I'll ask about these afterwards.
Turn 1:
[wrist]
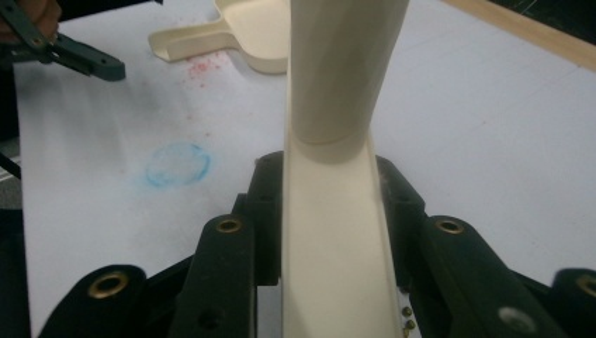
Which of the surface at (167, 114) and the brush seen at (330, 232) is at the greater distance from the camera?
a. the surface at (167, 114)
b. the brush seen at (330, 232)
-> a. the surface at (167, 114)
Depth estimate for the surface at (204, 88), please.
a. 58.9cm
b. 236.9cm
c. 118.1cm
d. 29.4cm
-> d. 29.4cm
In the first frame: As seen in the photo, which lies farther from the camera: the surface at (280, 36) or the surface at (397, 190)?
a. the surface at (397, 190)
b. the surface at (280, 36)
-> b. the surface at (280, 36)
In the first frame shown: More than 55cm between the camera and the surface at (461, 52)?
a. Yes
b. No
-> b. No
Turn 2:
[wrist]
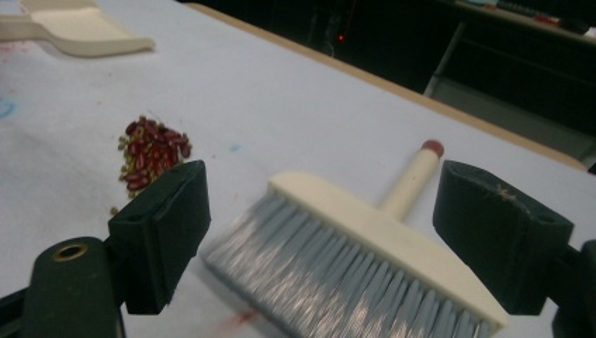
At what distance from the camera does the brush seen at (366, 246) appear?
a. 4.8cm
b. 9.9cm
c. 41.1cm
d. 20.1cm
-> d. 20.1cm
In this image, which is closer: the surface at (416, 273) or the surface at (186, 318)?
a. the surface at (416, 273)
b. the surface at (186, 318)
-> b. the surface at (186, 318)
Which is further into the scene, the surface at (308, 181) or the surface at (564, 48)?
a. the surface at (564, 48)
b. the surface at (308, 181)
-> a. the surface at (564, 48)
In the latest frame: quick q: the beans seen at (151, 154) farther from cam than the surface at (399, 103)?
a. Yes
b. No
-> b. No
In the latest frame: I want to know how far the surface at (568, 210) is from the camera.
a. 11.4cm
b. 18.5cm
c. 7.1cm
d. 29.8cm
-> d. 29.8cm
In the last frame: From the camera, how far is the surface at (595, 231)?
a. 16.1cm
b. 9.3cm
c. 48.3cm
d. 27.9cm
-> d. 27.9cm
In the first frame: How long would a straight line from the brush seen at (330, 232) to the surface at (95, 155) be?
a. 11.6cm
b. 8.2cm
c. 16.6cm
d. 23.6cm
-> d. 23.6cm
